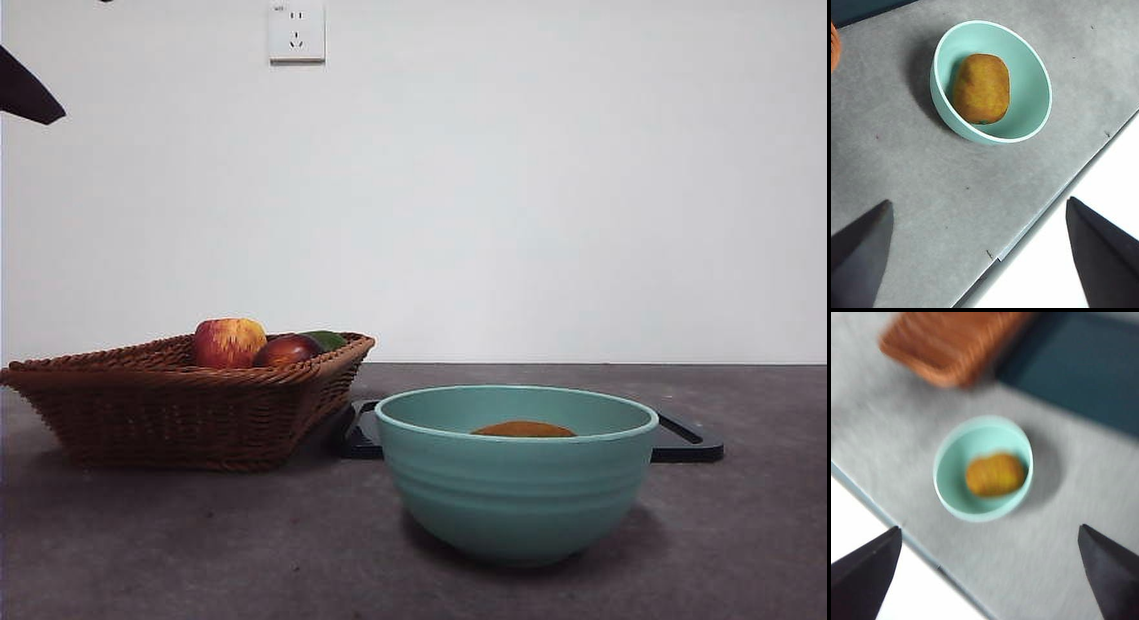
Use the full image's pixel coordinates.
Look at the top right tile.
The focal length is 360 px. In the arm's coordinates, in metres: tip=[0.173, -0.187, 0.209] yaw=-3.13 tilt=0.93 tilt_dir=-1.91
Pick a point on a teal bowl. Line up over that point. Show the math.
Teal bowl: at (1027, 124)
Going straight down, the gripper lands at: (877, 268)
Gap right in the image ≈ 0.116 m
Gap up in the image ≈ 0.129 m
Image right, in the arm's axes = (cos(yaw), sin(yaw)) = (cos(-3.13), sin(-3.13)) = (-1.000, -0.012)
Image up, in the arm's axes = (-sin(yaw), cos(yaw)) = (0.012, -1.000)
Move = gap right * image right + gap up * image up = 0.116 * (-1.000, -0.012) + 0.129 * (0.012, -1.000) = (-0.114, -0.130) m
New position = tip + move = (0.173, -0.187) + (-0.114, -0.130) = (0.059, -0.317) m
Length of the move = sqrt((-0.114)^2 + (-0.130)^2) = 0.173 m
Lined up before moving (within 0.02 m)? 0.173 >= 0.02, so no
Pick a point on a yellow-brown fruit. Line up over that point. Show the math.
Yellow-brown fruit: at (980, 87)
Going straight down, the gripper lands at: (877, 268)
Gap right in the image ≈ 0.063 m
Gap up in the image ≈ 0.150 m
Image right, in the arm's axes = (cos(yaw), sin(yaw)) = (cos(-3.13), sin(-3.13)) = (-1.000, -0.012)
Image up, in the arm's axes = (-sin(yaw), cos(yaw)) = (0.012, -1.000)
Move = gap right * image right + gap up * image up = 0.063 * (-1.000, -0.012) + 0.150 * (0.012, -1.000) = (-0.061, -0.151) m
New position = tip + move = (0.173, -0.187) + (-0.061, -0.151) = (0.112, -0.338) m
Length of the move = sqrt((-0.061)^2 + (-0.151)^2) = 0.163 m
Lined up before moving (within 0.02 m)? 0.163 >= 0.02, so no
